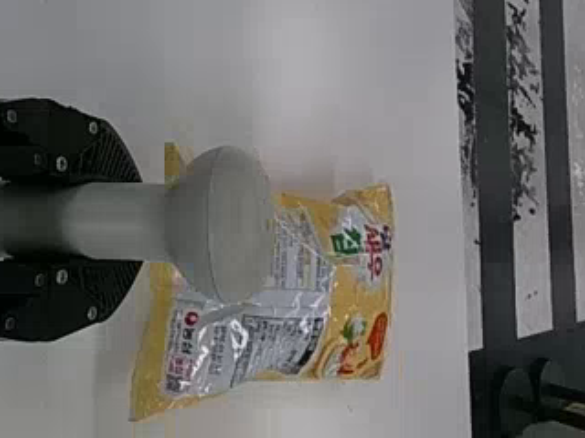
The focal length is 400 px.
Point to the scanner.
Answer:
(225, 227)

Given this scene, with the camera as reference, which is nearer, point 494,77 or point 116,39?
point 116,39

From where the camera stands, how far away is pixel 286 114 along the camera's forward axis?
38.8 centimetres

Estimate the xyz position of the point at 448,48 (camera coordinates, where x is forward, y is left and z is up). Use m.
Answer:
(0.556, -0.213, 0.235)

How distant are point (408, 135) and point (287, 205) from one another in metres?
0.241

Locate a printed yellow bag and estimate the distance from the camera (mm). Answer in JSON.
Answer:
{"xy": [362, 309], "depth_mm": 325}

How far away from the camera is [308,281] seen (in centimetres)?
28.4

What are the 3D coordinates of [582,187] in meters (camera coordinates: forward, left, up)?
(2.723, -1.898, 0.211)

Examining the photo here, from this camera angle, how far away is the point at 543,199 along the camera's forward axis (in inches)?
94.04

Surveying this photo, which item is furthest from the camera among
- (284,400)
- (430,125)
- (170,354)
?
(430,125)

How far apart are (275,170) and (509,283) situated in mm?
2104

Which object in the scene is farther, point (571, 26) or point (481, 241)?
point (571, 26)

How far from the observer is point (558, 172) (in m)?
2.526

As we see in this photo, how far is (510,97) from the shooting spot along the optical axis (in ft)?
7.303

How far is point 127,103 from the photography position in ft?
0.976

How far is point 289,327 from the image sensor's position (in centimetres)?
27.9

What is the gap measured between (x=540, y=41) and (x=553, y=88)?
0.980ft

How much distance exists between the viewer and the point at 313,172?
0.404m

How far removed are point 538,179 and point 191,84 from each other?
2.520 m
